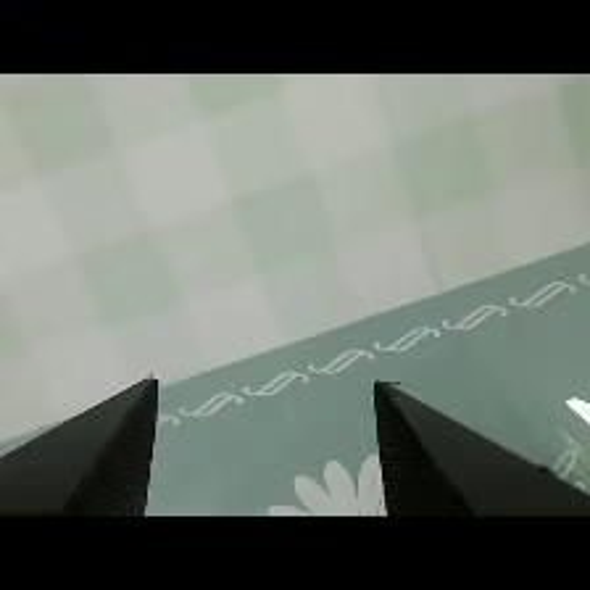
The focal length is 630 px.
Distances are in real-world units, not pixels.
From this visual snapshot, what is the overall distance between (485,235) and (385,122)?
0.238 ft

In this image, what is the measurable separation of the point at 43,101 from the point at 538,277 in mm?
245

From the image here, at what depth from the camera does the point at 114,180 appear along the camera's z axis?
288 mm

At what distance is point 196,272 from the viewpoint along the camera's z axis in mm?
301

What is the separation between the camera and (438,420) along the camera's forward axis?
0.321 feet

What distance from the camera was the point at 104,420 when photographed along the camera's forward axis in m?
0.095

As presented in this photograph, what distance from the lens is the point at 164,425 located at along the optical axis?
322 mm

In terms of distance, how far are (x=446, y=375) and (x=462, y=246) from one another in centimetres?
6.6

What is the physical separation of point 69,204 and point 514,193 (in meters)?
0.207

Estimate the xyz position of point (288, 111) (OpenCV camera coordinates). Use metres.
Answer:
(0.006, -0.087, 0.283)

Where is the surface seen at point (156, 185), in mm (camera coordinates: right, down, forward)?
(-54, -55, 290)

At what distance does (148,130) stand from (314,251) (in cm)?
9.4

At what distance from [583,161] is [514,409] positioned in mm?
127

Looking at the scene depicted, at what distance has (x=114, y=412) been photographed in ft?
0.323

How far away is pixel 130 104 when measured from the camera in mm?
280

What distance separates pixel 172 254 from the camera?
11.75 inches

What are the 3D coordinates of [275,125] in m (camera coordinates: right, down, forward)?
(0.000, -0.081, 0.284)

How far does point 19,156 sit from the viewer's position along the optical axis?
284 mm
